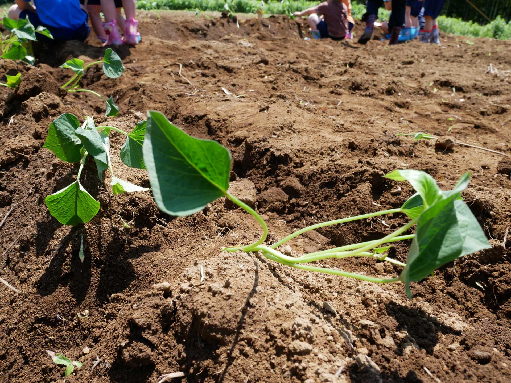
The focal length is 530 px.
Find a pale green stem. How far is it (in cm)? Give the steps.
Position in the image: (329, 270)
Edges: (263, 255), (397, 281)
Apparent span = √((397 - 263)² + (281 - 255)²) = 136 px
Physical span ≈ 12.2 cm
Depth = focal length × physical span / apparent span = 530 × 12.2 / 136 = 47.5 cm
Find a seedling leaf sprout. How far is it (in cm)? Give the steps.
Position in the image: (209, 182)
Edges: (145, 164), (487, 246)
Apparent span = √((487 - 145)² + (246 - 164)²) = 352 px
Physical span ≈ 28.7 cm
Depth = focal length × physical span / apparent span = 530 × 28.7 / 352 = 43.2 cm
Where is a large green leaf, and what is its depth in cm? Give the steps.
Position in the image: (183, 167)
Edges: (147, 113), (209, 202)
Apparent span = √((209 - 147)² + (202 - 113)²) = 108 px
Physical span ≈ 8.9 cm
Depth = focal length × physical span / apparent span = 530 × 8.9 / 108 = 43.7 cm
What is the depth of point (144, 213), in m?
0.64
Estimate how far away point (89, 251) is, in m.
0.59
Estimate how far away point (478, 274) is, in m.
0.59
